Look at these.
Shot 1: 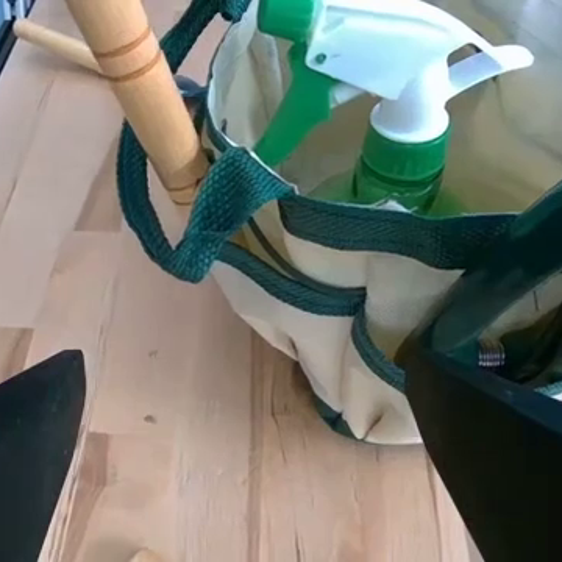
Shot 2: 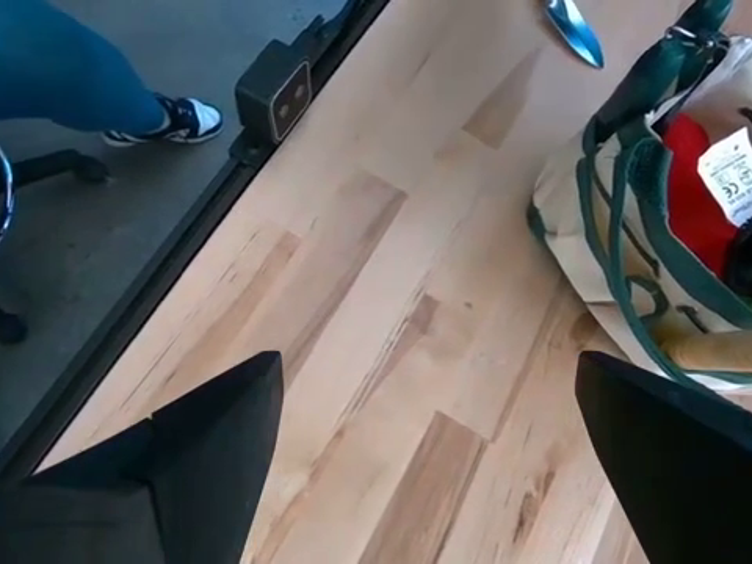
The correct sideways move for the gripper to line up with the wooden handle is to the right.
